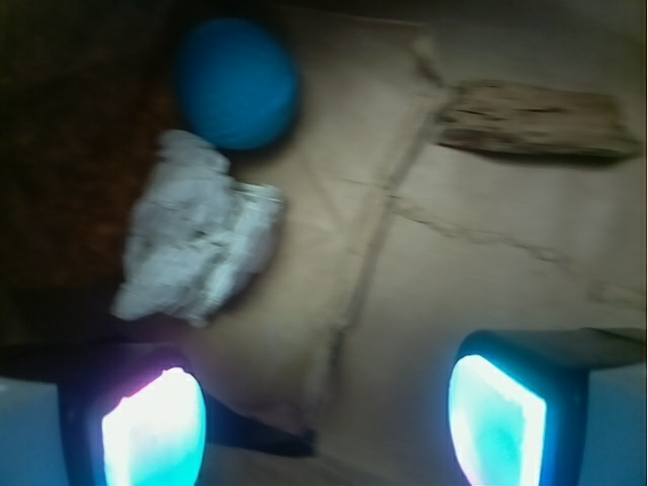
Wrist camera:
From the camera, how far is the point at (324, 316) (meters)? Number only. 0.126
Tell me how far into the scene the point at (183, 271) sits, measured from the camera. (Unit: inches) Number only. 4.0
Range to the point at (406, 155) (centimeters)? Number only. 11.7
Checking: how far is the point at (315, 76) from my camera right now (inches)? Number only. 4.9
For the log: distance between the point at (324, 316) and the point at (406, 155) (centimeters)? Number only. 6.6
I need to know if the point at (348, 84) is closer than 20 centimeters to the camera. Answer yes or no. Yes.
